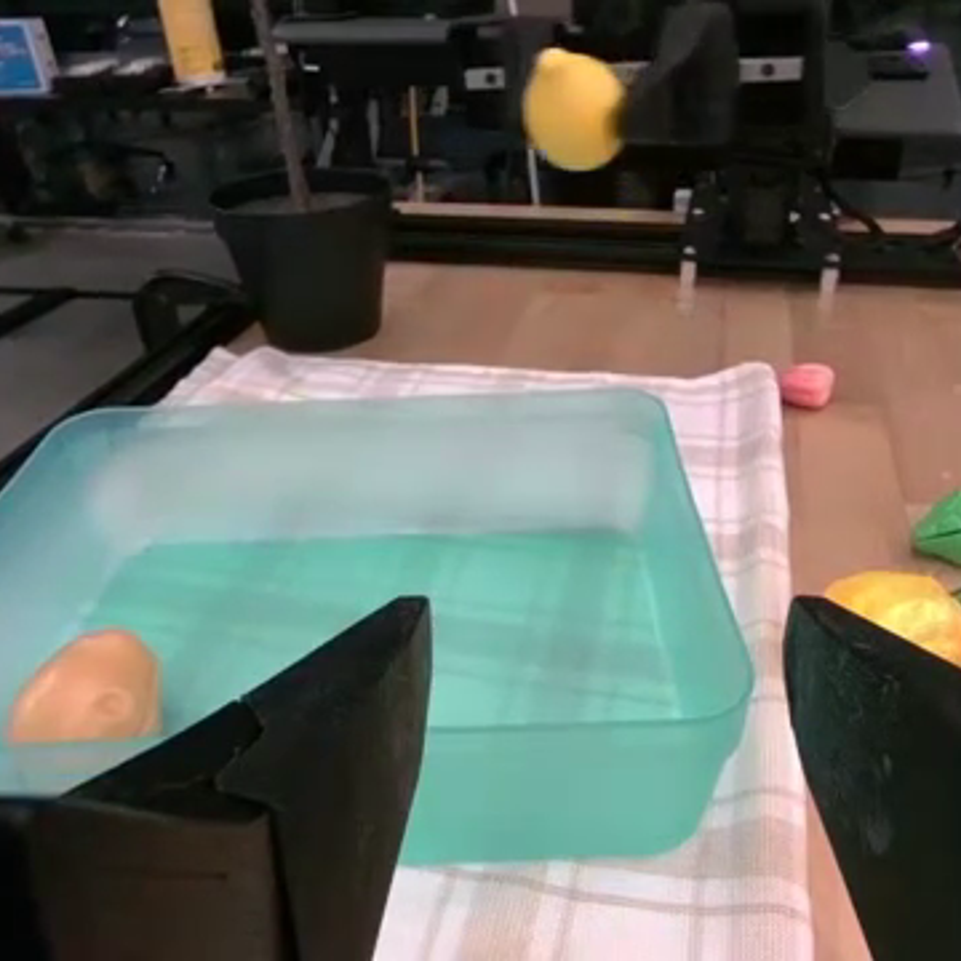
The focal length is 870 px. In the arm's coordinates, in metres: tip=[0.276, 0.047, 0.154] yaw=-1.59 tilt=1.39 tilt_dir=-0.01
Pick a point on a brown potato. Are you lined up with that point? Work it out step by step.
Brown potato: at (86, 684)
Where the gripper would land if lowered straight down: below the picture
Error right in the picture ≈ -0.152 m
Error up in the picture ≈ 0.115 m
Picture right, in the arm's axes = (cos(yaw), sin(yaw)) = (cos(-1.59), sin(-1.59)) = (-0.019, -1.000)
Picture up, in the arm's axes = (-sin(yaw), cos(yaw)) = (1.000, -0.019)
Move = error right × picture right + error up × picture up = -0.152 × (-0.019, -1.000) + 0.115 × (1.000, -0.019) = (0.118, 0.150) m
Target = tip + move = (0.276, 0.047) + (0.118, 0.150) = (0.394, 0.197) m
Length of the move = √(0.118² + 0.150²) = 0.191 m
Lined up (within 0.02 m)? 0.191 ≥ 0.02, so no
